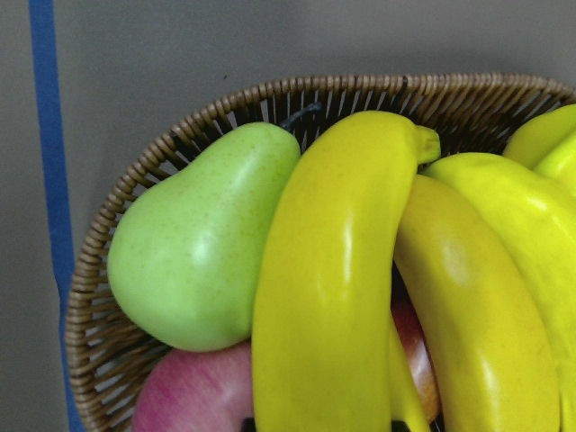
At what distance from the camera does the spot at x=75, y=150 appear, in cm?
Approximately 19.8 centimeters.
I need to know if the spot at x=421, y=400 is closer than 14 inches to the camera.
Yes.
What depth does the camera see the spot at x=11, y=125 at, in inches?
7.5 inches.
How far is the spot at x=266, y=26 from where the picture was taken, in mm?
Roughly 208 millimeters.
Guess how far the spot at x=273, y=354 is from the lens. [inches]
That's 4.4 inches.
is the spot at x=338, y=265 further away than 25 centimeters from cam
No.
